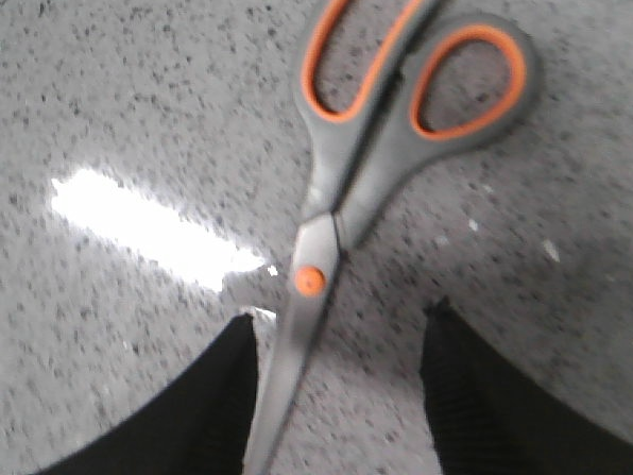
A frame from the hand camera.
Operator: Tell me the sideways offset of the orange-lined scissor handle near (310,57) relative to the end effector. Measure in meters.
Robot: left 0.011 meters
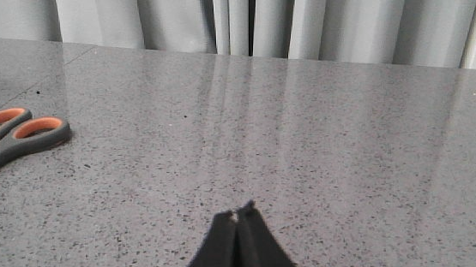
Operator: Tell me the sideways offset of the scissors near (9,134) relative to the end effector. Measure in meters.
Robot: left 0.182 meters
